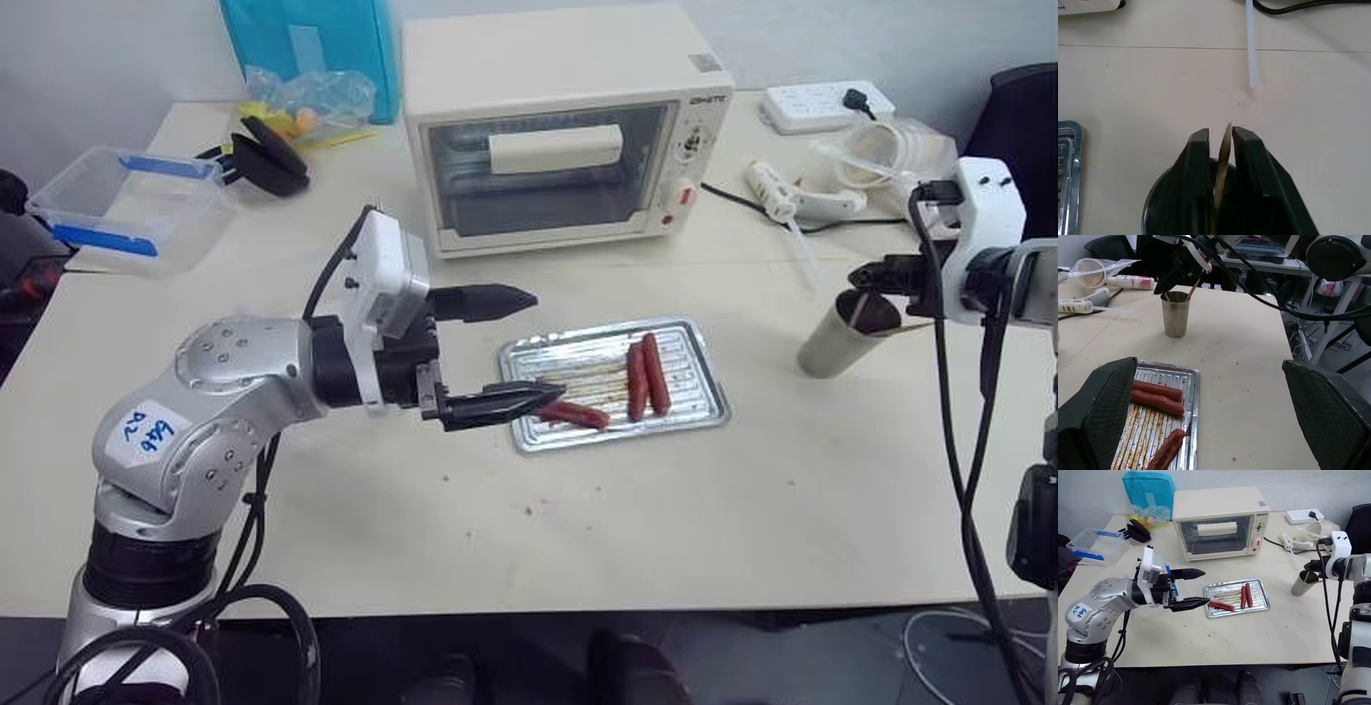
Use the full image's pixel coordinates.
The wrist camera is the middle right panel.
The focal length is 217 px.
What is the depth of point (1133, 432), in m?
0.267
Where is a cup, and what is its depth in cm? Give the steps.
Pixel: (1174, 316)
Endpoints: (1174, 292), (1179, 336)
Span in the image = sqrt((1179 - 1174)**2 + (336 - 292)**2) = 44 px
Physical span ~ 9.3 cm
Distance = focal length * physical span / span in the image = 217 * 9.3 / 44 = 45.9 cm
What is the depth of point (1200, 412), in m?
0.299
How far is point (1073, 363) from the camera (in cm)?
37.7
